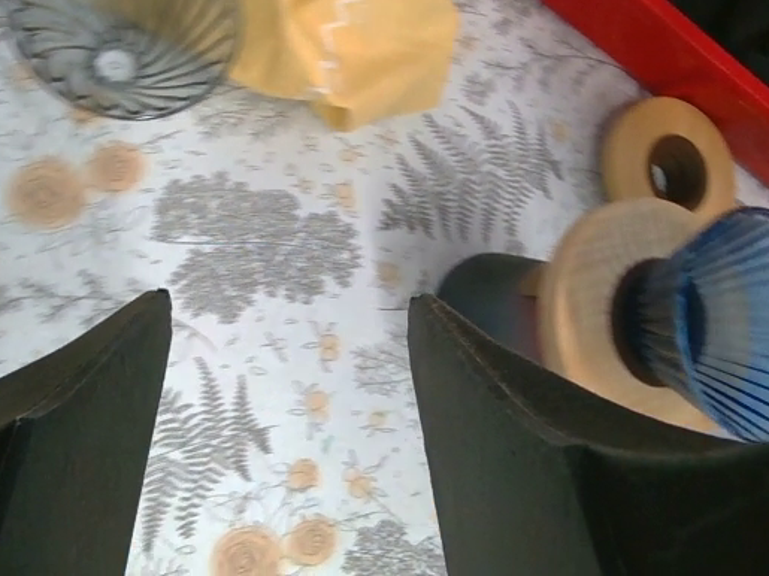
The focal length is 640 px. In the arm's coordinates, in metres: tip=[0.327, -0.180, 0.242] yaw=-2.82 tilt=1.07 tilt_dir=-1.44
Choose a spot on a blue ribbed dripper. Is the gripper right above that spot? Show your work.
Blue ribbed dripper: at (730, 321)
Going straight down, the gripper lands at: (160, 320)
Gap right in the picture ≈ 0.245 m
Gap up in the picture ≈ -0.002 m
Picture right, in the arm's axes = (cos(yaw), sin(yaw)) = (cos(-2.82), sin(-2.82)) = (-0.949, -0.316)
Picture up, in the arm's axes = (-sin(yaw), cos(yaw)) = (0.316, -0.949)
Move = gap right × picture right + gap up × picture up = 0.245 × (-0.949, -0.316) + (-0.002) × (0.316, -0.949) = (-0.233, -0.076) m
Goal = tip + move = (0.327, -0.180) + (-0.233, -0.076) = (0.094, -0.256) m
Length of the move = √((-0.233)² + (-0.076)²) = 0.245 m
Lined up (within 0.02 m)? 0.245 ≥ 0.02, so no
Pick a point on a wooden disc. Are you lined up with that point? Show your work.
Wooden disc: at (663, 151)
Going straight down, the gripper lands at: (160, 320)
Gap right in the picture ≈ 0.371 m
Gap up in the picture ≈ 0.130 m
Picture right, in the arm's axes = (cos(yaw), sin(yaw)) = (cos(-2.82), sin(-2.82)) = (-0.949, -0.316)
Picture up, in the arm's axes = (-sin(yaw), cos(yaw)) = (0.316, -0.949)
Move = gap right × picture right + gap up × picture up = 0.371 × (-0.949, -0.316) + 0.130 × (0.316, -0.949) = (-0.311, -0.241) m
Goal = tip + move = (0.327, -0.180) + (-0.311, -0.241) = (0.016, -0.421) m
Length of the move = √((-0.311)² + (-0.241)²) = 0.393 m
Lined up (within 0.02 m)? 0.393 ≥ 0.02, so no
